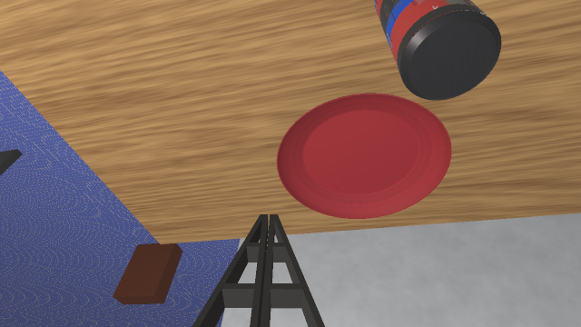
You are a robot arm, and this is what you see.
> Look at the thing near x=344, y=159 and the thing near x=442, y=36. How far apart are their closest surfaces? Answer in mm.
60
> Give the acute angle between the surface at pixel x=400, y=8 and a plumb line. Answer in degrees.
0
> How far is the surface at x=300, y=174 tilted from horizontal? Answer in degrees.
23
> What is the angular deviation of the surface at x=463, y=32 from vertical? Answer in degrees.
90
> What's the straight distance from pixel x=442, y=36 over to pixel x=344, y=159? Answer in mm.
248
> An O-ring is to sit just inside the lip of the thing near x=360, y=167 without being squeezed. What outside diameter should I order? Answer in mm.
206
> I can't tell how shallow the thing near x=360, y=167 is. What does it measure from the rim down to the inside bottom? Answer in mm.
19
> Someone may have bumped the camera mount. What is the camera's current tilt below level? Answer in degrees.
46
